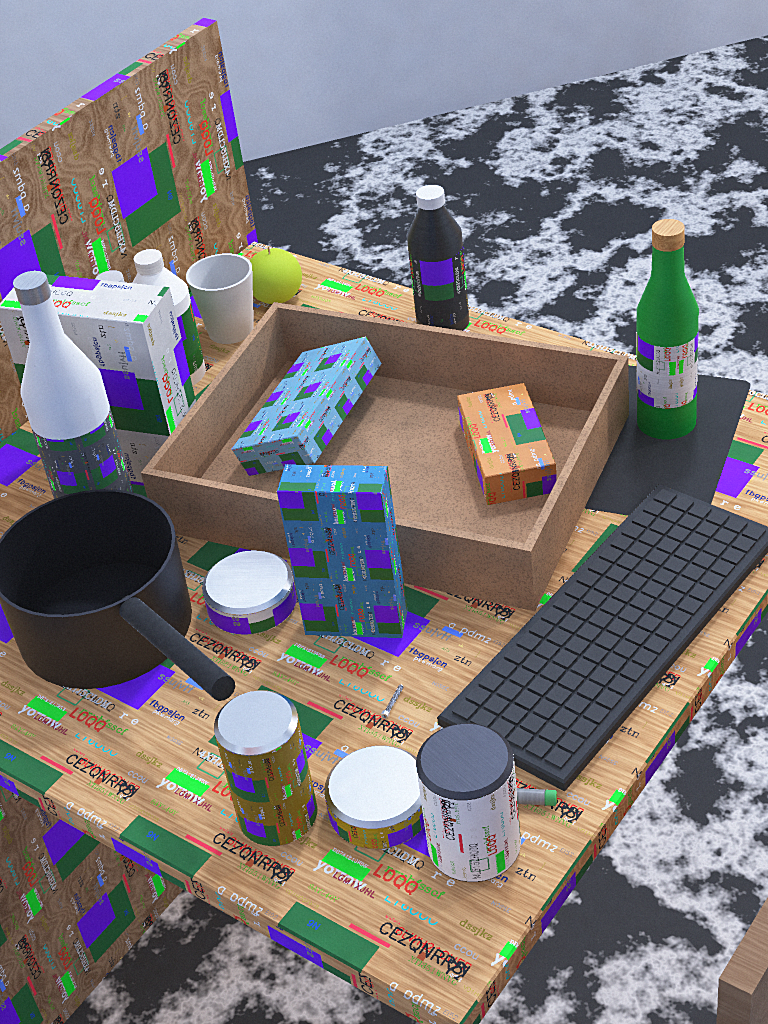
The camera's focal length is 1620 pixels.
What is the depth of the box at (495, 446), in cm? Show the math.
Actual span ~ 7.6 cm
Endpoints: (471, 455), (542, 431)
Apparent span = sqrt((542 - 471)**2 + (455 - 431)**2) = 75 px
Depth = focal length * actual span / apparent span = 1620 * 7.6 / 75 = 164.2 cm
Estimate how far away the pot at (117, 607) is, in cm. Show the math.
Actual span ~ 16.2 cm
Endpoints: (18, 647), (185, 581)
Apparent span = sqrt((185 - 18)**2 + (647 - 581)**2) = 180 px
Depth = focal length * actual span / apparent span = 1620 * 16.2 / 180 = 145.8 cm
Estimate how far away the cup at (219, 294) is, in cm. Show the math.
Actual span ~ 10.2 cm
Endpoints: (218, 254), (221, 343)
Apparent span = sqrt((221 - 218)**2 + (343 - 254)**2) = 89 px
Depth = focal length * actual span / apparent span = 1620 * 10.2 / 89 = 185.7 cm
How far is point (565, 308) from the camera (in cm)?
338.2
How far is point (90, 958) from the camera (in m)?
2.23
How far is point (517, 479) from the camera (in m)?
1.58
